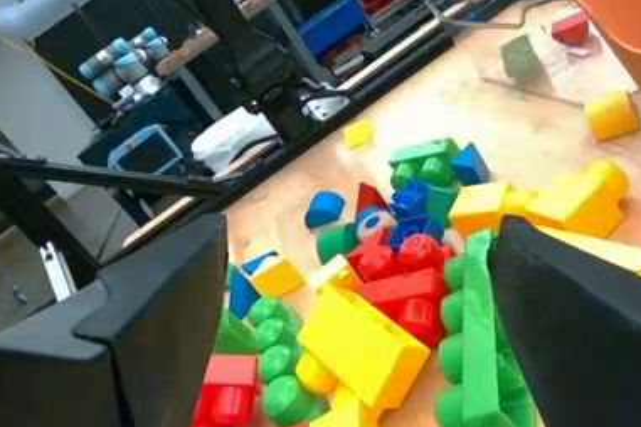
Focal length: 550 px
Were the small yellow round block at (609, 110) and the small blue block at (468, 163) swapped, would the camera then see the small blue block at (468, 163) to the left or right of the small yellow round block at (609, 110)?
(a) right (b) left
a
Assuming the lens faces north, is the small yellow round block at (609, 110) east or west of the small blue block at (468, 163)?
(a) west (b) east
b
